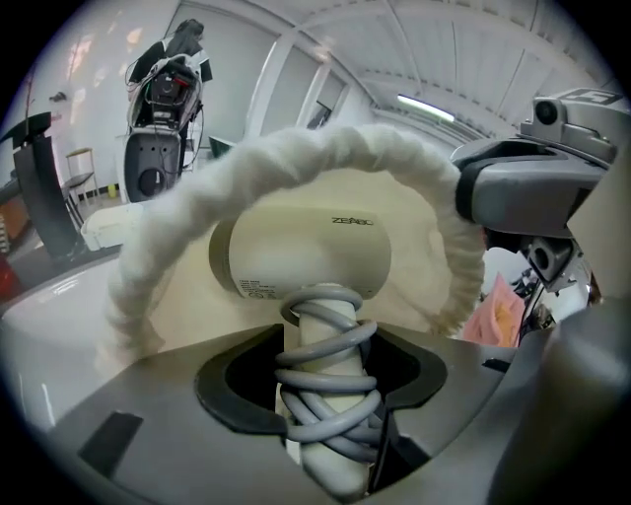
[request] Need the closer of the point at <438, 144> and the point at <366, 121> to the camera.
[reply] The point at <438, 144>
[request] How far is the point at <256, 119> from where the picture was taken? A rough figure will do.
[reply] About 6 ft
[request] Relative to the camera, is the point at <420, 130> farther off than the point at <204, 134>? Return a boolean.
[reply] True
